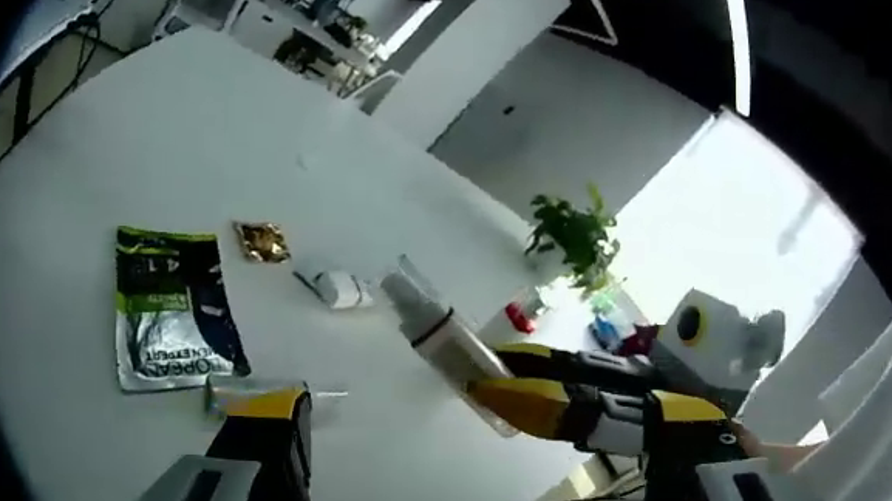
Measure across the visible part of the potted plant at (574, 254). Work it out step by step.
Real span ≈ 32.2 cm
Edge pixels: (561, 199), (582, 288)
Span in the image = √((582 - 561)² + (288 - 199)²) = 91 px
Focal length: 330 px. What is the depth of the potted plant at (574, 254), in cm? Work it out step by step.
Depth = focal length × real span / span in the image = 330 × 32.2 / 91 = 116.8 cm
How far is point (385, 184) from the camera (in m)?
0.728
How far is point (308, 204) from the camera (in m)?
0.442
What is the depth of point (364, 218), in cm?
53.7
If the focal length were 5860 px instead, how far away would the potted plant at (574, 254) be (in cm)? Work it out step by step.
Depth = focal length × real span / span in the image = 5860 × 32.2 / 91 = 2073.5 cm
